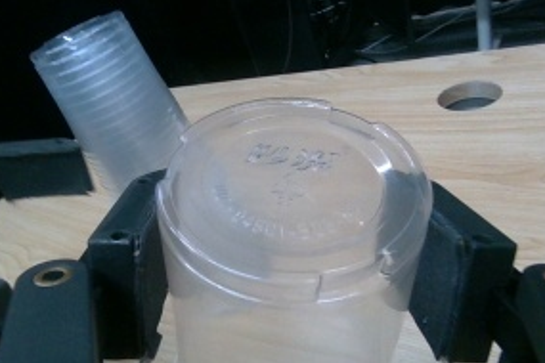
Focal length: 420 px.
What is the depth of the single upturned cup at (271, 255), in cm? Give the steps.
True span ≈ 4.7 cm
Opposite edges: (163, 255), (419, 255)
Apparent span = 419 − 163 = 256 px
Depth = focal length × true span / apparent span = 420 × 4.7 / 256 = 7.7 cm
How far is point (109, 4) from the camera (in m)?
1.35
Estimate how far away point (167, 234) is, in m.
0.08
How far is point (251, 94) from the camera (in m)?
0.55
